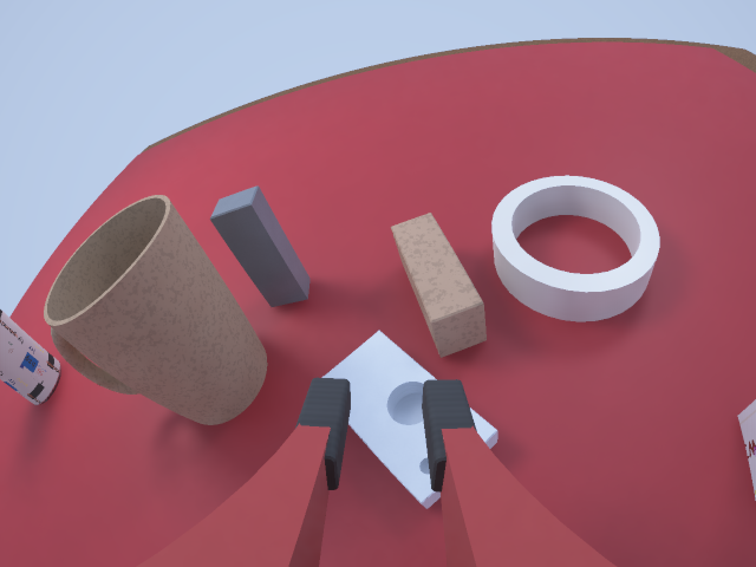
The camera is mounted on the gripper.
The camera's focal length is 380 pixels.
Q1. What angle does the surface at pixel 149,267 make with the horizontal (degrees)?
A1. 89 degrees

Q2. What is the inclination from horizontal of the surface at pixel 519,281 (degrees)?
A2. 90 degrees

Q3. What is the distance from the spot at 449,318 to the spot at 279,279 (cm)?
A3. 11.2 cm

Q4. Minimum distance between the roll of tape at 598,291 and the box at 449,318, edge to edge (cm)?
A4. 2.4 cm

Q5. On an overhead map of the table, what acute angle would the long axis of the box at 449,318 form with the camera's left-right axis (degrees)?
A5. 77 degrees

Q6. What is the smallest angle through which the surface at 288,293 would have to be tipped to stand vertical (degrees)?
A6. 0 degrees

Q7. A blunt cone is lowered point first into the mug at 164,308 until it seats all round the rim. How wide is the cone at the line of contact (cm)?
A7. 7.7 cm

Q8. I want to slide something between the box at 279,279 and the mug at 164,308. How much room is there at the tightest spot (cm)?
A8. 1.6 cm

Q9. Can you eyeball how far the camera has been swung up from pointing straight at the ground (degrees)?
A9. 45 degrees

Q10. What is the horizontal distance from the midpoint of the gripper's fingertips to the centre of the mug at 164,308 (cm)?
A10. 13.6 cm

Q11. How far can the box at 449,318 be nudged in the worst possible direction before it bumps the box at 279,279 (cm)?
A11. 6.3 cm

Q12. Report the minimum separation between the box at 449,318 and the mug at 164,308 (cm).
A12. 9.1 cm

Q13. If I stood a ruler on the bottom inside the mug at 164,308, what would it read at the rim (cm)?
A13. 10.5 cm

